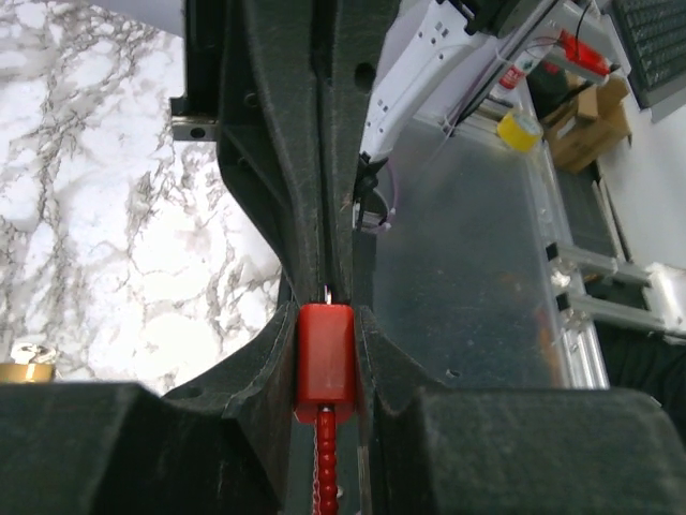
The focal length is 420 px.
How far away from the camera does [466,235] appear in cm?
77.8

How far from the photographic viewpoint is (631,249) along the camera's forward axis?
2356 millimetres

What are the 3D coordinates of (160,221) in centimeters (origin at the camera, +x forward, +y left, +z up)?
(56.4, 25.1, 5.5)

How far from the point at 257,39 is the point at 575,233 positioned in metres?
2.542

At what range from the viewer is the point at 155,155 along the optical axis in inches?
23.83

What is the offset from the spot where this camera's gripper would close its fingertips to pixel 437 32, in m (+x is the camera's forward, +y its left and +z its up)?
(0.290, -0.103, 0.261)

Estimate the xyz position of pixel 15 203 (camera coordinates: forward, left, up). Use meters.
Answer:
(0.504, 0.401, 0.072)

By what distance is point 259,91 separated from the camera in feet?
0.413

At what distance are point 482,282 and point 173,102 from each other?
660 millimetres

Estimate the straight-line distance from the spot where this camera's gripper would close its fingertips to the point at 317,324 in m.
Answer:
0.024

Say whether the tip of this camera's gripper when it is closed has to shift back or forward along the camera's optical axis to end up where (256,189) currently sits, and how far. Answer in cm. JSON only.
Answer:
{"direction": "forward", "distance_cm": 2.1}

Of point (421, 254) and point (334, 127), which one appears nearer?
point (334, 127)

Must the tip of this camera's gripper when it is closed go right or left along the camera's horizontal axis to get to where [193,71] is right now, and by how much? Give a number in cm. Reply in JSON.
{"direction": "left", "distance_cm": 5.2}

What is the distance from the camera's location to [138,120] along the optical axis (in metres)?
0.619

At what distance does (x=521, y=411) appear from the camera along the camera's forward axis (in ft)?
0.110

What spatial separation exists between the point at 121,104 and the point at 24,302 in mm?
321

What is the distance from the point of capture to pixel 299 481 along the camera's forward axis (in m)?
0.491

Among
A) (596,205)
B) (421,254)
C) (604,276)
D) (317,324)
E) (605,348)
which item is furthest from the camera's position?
(596,205)

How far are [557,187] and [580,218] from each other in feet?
5.497

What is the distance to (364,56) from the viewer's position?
131 millimetres

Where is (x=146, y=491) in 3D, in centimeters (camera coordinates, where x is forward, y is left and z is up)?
(3.9, 1.9, -2.1)

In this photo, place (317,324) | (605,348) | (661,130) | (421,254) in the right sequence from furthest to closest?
1. (661,130)
2. (605,348)
3. (421,254)
4. (317,324)

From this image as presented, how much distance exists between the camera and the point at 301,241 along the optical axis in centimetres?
13.7

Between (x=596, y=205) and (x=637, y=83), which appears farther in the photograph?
(x=596, y=205)

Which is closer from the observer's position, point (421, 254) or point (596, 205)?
point (421, 254)

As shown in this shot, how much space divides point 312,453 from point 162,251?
1.048 ft

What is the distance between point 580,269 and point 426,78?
1.914ft
